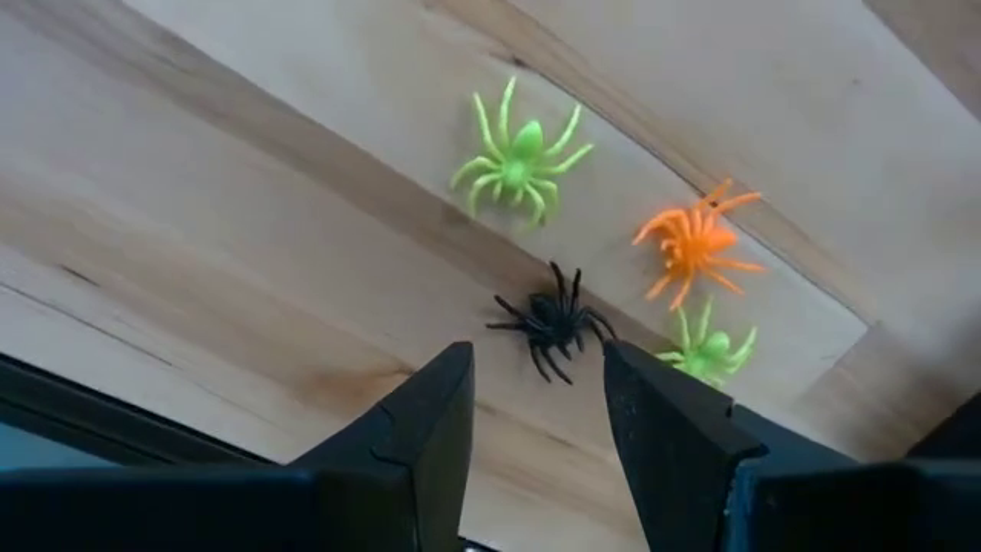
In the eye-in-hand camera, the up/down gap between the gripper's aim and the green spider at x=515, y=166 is 0.039 m up.
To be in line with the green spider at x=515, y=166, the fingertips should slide 0.006 m left.
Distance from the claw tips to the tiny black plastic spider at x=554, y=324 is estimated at 0.027 m.
